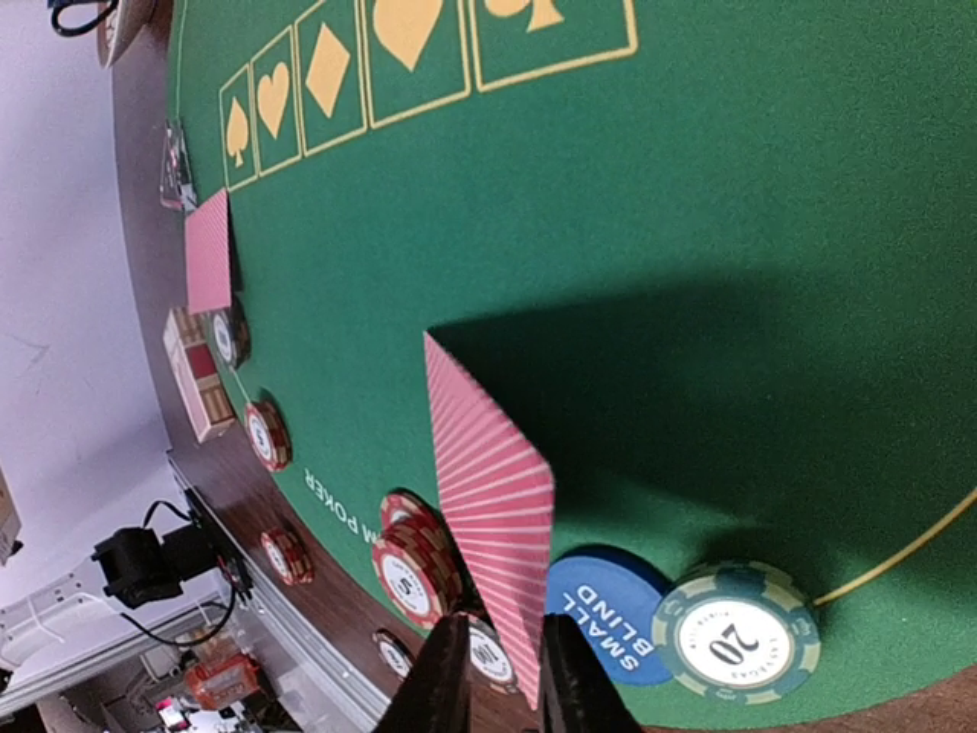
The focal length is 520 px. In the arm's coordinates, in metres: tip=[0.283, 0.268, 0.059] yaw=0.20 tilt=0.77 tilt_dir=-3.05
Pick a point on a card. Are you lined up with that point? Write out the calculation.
Card: pixel (208, 225)
Going straight down, the gripper lands at: (624, 538)
Gap right in the image ~ -0.254 m
Gap up in the image ~ 0.075 m
Image right, in the arm's axes = (cos(yaw), sin(yaw)) = (cos(0.20), sin(0.20)) = (0.980, 0.199)
Image up, in the arm's axes = (-sin(yaw), cos(yaw)) = (-0.199, 0.980)
Move = gap right * image right + gap up * image up = -0.254 * (0.980, 0.199) + 0.075 * (-0.199, 0.980) = (-0.264, 0.023) m
Target = tip + move = (0.283, 0.268) + (-0.264, 0.023) = (0.019, 0.291) m
Length of the move = sqrt((-0.264)**2 + 0.023**2) = 0.265 m
Lined up (within 0.02 m)? 0.265 >= 0.02, so no
